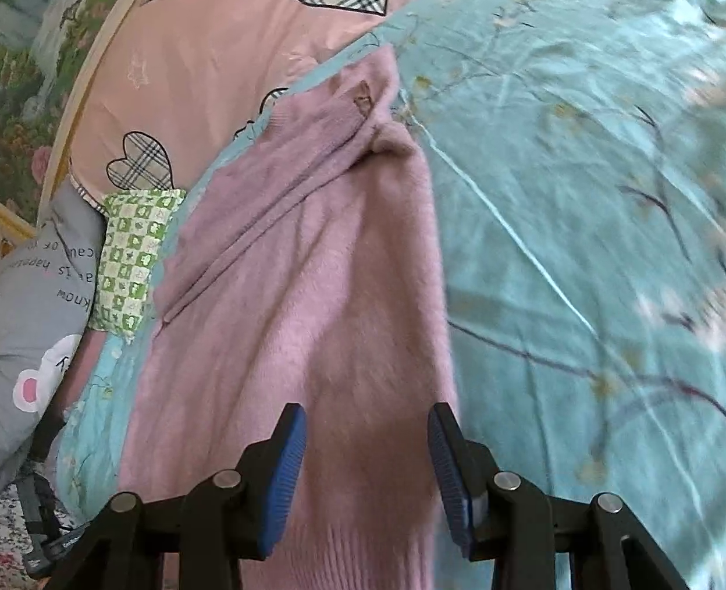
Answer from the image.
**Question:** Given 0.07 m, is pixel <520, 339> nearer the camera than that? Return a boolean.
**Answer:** false

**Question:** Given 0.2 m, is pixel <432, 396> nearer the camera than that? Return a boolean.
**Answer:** true

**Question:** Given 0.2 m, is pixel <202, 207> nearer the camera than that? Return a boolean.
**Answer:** false

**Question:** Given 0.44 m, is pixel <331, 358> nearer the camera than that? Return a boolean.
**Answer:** true

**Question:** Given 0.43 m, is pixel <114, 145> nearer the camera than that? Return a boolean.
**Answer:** false

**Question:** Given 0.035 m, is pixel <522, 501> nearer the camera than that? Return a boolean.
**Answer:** false

